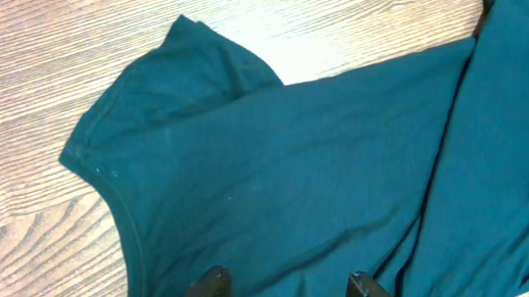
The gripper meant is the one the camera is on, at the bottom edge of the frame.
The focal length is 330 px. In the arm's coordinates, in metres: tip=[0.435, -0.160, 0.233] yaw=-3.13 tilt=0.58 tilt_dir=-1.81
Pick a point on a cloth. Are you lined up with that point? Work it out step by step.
Cloth: at (416, 169)
Where the gripper would land: (250, 225)
Offset right in the image: about 0.178 m
Offset up in the image: about 0.058 m
Image right, in the arm's axes = (cos(yaw), sin(yaw)) = (cos(-3.13), sin(-3.13)) = (-1.000, -0.012)
Image up, in the arm's axes = (-sin(yaw), cos(yaw)) = (0.012, -1.000)
Move = offset right * image right + offset up * image up = 0.178 * (-1.000, -0.012) + 0.058 * (0.012, -1.000) = (-0.177, -0.060) m
New position = tip + move = (0.435, -0.160) + (-0.177, -0.060) = (0.258, -0.220) m
Distance to move = sqrt((-0.177)^2 + (-0.060)^2) = 0.187 m
Lined up (within 0.02 m)? 0.187 >= 0.02, so no
